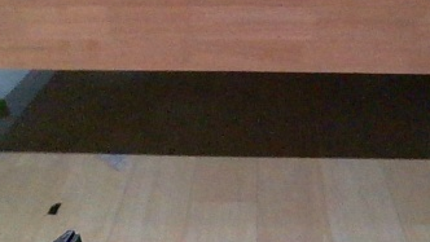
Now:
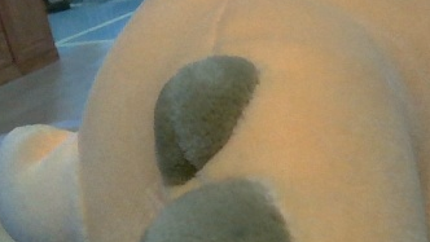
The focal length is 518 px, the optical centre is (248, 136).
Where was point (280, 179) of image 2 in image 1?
out of view
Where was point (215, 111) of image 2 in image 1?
out of view
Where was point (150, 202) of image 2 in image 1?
out of view
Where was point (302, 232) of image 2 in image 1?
out of view
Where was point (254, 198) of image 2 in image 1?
out of view
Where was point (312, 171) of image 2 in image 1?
out of view
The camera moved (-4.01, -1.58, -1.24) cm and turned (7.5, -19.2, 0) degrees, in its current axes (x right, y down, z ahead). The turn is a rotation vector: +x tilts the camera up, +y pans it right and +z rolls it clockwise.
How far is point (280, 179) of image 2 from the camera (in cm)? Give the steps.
Match in image 1: out of view, so can't triangulate
Depth ≈ 6.6 cm
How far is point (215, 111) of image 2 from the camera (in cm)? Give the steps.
Match in image 1: out of view, so can't triangulate
Depth ≈ 6.9 cm
